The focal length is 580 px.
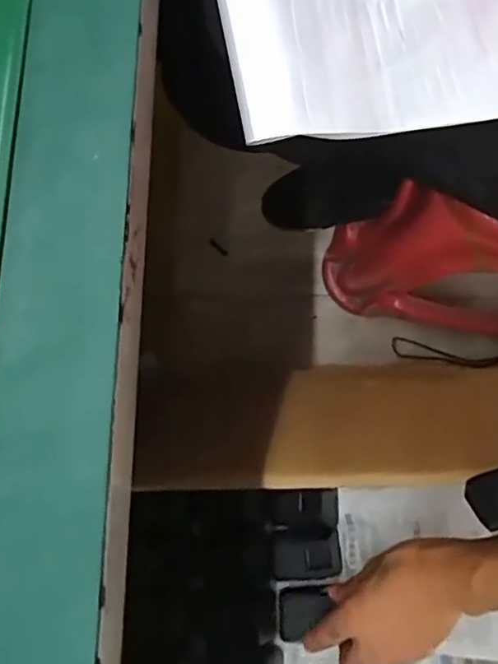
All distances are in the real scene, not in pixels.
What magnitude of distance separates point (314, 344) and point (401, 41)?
69.4 centimetres

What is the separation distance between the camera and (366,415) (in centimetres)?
61.7

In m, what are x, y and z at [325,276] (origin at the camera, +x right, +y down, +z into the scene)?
(0.128, -0.108, 0.978)

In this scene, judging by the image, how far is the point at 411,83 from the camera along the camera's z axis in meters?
0.309

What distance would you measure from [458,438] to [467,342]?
42.4cm

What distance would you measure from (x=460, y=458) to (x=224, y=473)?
0.215 meters

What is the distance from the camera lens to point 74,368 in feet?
0.867

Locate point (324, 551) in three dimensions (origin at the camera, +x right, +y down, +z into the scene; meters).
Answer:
(0.071, 0.190, 0.609)

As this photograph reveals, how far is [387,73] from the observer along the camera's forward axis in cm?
30.6

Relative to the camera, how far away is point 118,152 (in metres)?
0.252

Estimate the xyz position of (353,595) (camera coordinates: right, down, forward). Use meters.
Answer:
(0.086, 0.200, 0.539)

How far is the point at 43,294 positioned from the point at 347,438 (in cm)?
39.9

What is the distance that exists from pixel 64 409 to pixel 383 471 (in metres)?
0.362

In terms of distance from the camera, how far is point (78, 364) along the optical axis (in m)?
0.264

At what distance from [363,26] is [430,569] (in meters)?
0.404

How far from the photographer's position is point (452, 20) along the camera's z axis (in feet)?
1.041

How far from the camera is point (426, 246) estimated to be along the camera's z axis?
636mm

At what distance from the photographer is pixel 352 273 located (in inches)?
35.55
